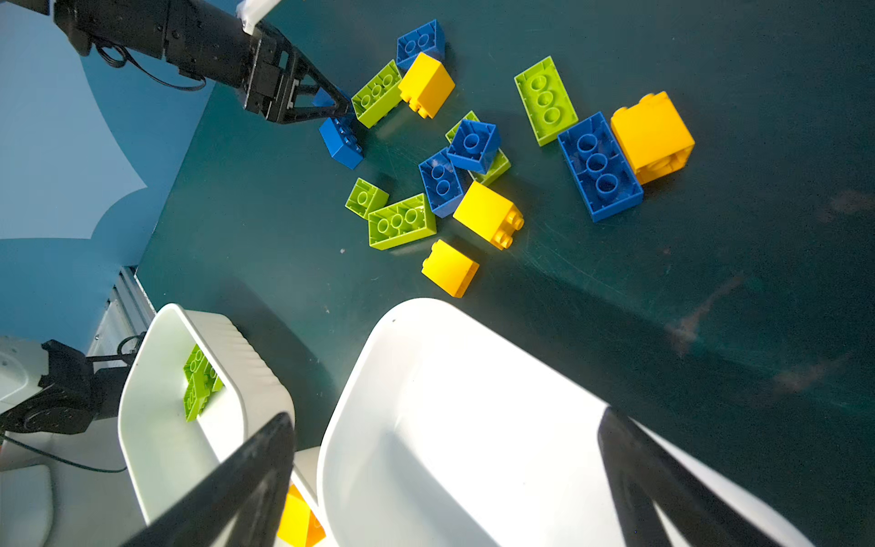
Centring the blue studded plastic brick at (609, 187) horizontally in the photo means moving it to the left.
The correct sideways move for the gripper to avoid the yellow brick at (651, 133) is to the left.
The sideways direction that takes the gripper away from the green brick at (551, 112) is left.
